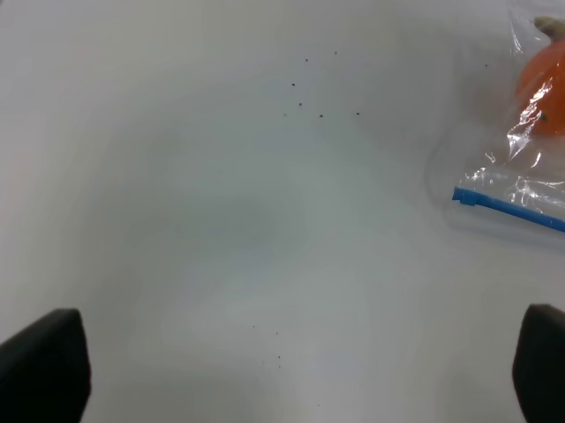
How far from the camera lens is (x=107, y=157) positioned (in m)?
0.46

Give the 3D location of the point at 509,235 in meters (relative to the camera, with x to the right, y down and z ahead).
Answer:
(0.176, 0.021, 0.418)

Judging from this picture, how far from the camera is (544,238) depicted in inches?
16.40

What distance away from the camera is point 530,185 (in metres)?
0.44

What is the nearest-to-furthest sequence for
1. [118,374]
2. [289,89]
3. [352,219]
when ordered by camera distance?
[118,374] → [352,219] → [289,89]

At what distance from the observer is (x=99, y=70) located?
0.51m

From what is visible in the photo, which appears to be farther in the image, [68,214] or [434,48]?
[434,48]

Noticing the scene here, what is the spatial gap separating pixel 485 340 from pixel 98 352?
264 mm

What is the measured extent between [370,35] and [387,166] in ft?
0.53

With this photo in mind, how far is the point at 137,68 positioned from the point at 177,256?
0.683ft

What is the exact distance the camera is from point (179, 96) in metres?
0.49

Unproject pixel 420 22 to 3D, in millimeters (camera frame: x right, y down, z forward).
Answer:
(141, -189, 549)

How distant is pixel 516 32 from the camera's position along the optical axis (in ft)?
1.77

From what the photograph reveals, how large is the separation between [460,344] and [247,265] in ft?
0.52

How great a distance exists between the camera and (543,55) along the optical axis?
49.2 centimetres

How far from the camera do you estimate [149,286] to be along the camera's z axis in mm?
391

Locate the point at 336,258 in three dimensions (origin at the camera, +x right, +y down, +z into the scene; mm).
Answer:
(42, 38, 405)

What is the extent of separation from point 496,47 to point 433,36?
6.1 centimetres

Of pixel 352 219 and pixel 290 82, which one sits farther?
pixel 290 82

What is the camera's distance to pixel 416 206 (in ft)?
1.41

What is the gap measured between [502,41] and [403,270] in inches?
11.05

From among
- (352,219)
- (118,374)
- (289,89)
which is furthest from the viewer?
(289,89)

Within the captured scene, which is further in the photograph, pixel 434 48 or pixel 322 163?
pixel 434 48
